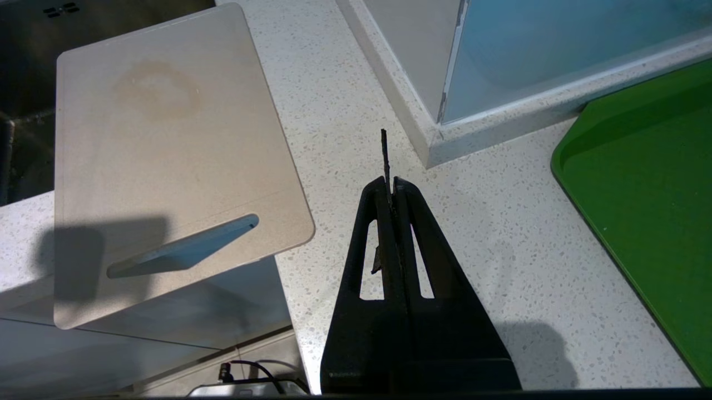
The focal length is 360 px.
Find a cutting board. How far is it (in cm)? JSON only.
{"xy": [167, 155], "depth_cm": 39.5}
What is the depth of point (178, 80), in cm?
44.5
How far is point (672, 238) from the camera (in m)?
0.33
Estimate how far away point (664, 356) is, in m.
0.29
